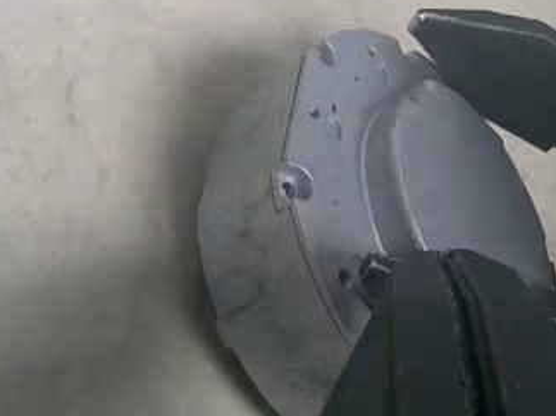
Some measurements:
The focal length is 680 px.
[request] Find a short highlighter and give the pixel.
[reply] not visible
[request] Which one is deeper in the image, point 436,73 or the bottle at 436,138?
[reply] can't see any bottle
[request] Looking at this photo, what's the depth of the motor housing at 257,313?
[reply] ~108mm
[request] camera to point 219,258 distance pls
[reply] ~115mm
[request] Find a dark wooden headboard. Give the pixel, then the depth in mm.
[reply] not in view
